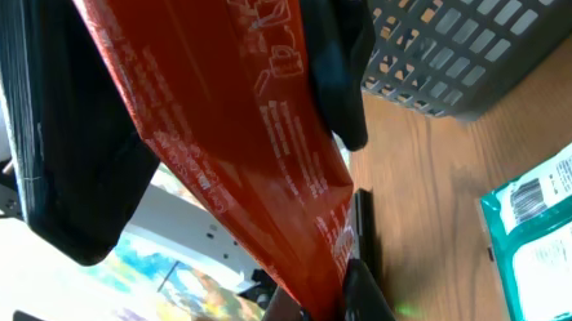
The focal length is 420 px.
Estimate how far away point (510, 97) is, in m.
0.468
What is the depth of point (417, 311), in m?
0.452
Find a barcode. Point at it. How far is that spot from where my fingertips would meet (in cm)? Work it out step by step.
Where the fingertips would meet: pixel (316, 298), depth ≈ 9.5 cm
Barcode: pixel (526, 197), depth ≈ 36.5 cm
Forward = object depth − fingertip depth = 36.5 − 9.5 = 27.0 cm
Right of the fingertips ≈ 18.3 cm
Down from the fingertips ≈ 1.2 cm
Total distance = √(forward² + right² + down²) = √(27.0² + 18.3² + 1.2²) = 32.6 cm
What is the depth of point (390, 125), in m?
0.737
